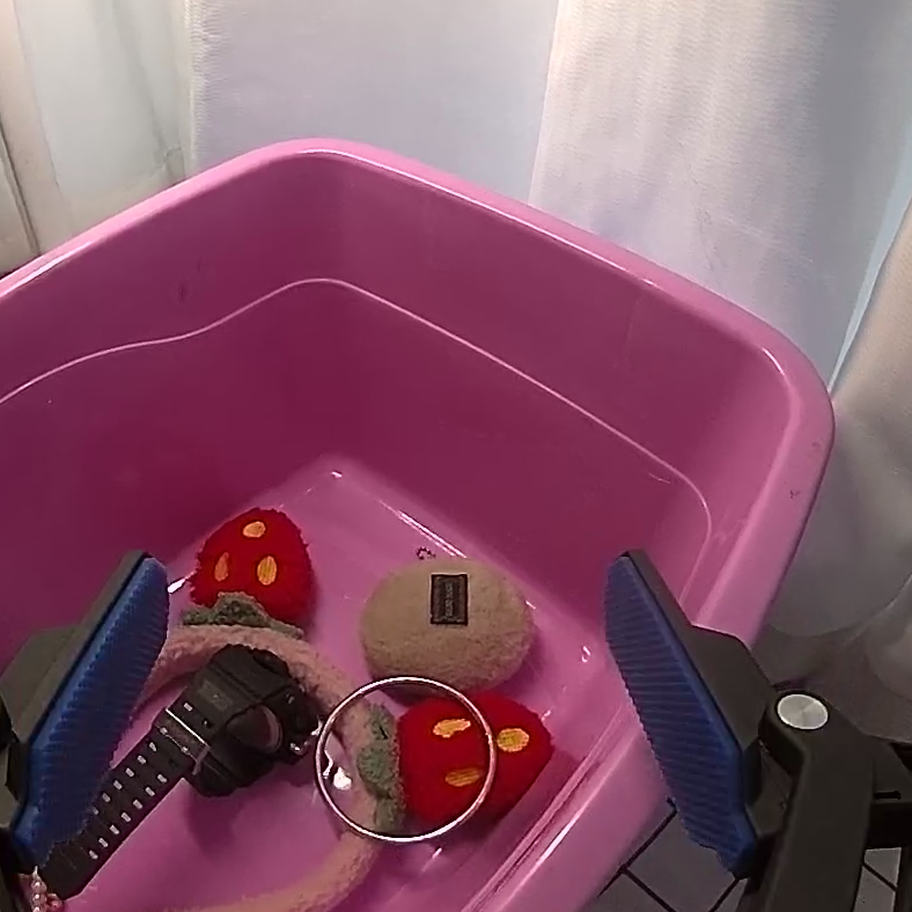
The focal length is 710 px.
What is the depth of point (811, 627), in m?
0.26
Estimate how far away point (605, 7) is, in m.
0.19
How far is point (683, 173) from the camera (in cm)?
20.1
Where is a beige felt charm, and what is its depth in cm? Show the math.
Position in the image: (438, 626)
Edges: (364, 609), (533, 634)
Apparent size = sqrt((533 - 364)**2 + (634 - 609)**2) = 171 px
Real size ~ 7.3 cm
Depth = focal length * real size / apparent size = 710 * 7.3 / 171 = 30.3 cm
